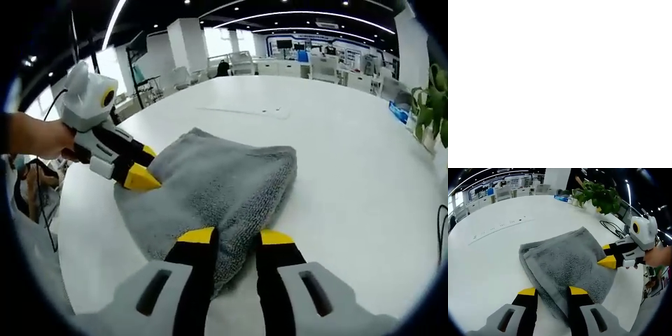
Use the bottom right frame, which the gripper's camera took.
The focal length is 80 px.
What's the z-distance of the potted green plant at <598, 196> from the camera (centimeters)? 36.8 cm
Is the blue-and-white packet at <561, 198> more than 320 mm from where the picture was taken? Yes
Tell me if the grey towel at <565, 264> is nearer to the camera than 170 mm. Yes
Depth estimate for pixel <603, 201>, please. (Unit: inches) 14.7 in
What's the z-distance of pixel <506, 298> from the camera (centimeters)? 9.3 cm
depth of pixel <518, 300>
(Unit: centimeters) 6.3 cm
